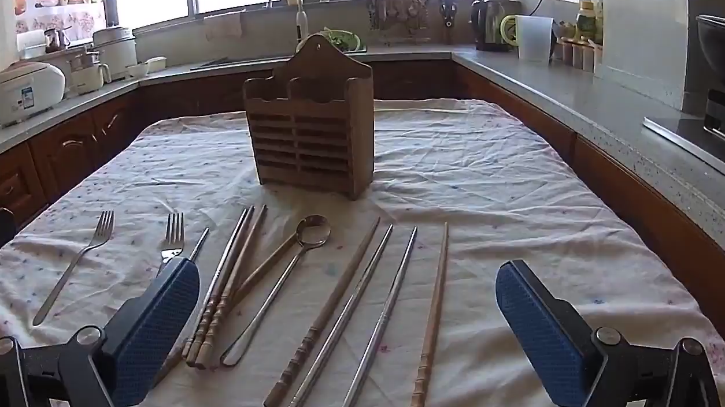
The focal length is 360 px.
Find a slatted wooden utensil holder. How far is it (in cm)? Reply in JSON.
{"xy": [310, 116], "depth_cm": 40.0}
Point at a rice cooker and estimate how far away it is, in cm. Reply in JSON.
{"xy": [114, 43], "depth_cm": 158.4}
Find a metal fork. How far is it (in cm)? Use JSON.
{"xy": [105, 226], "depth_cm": 36.4}
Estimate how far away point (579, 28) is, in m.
1.047
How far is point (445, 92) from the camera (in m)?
1.422
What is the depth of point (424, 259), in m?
0.302
